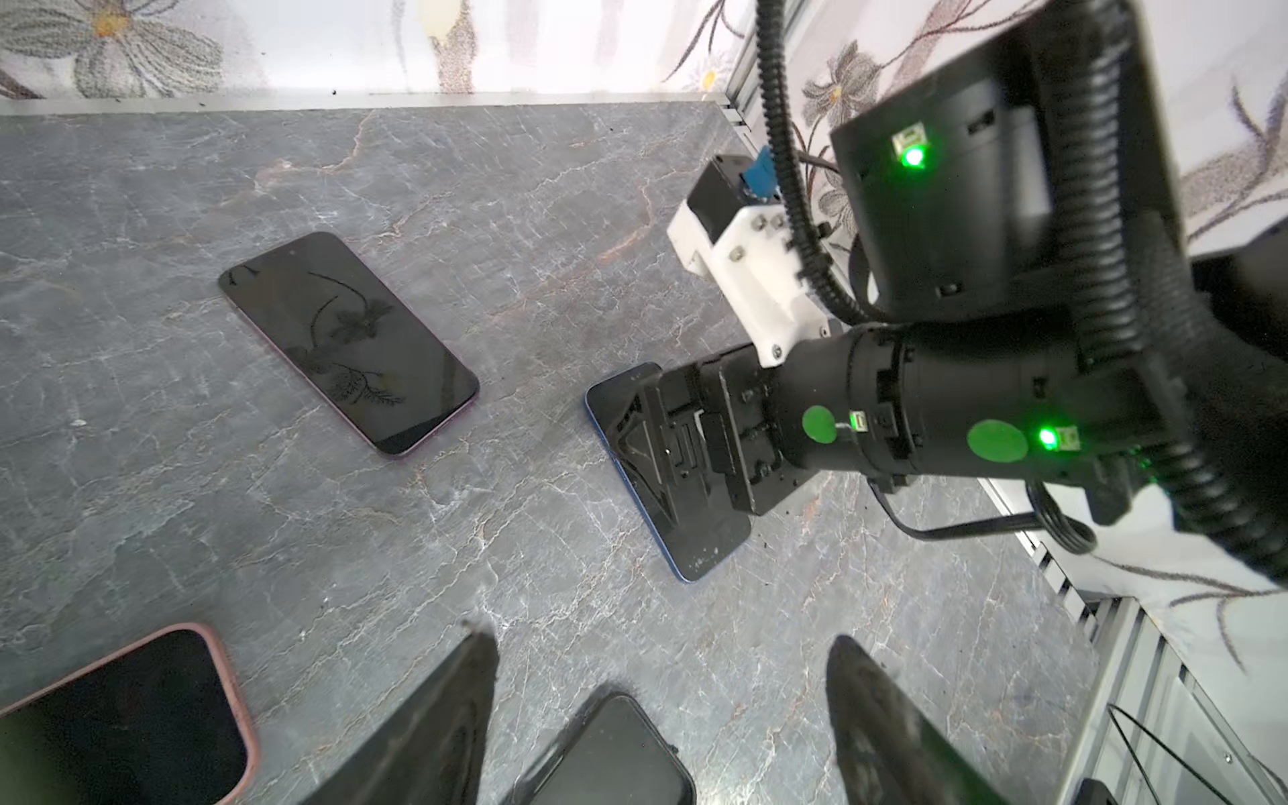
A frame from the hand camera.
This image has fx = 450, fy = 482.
Can you estimate how long the purple-edged phone is? (Unit: mm) Tell me briefly.

146 millimeters.

The purple-edged phone or the pink case: which one is nearer the camera? Tell me briefly.

Should be the pink case.

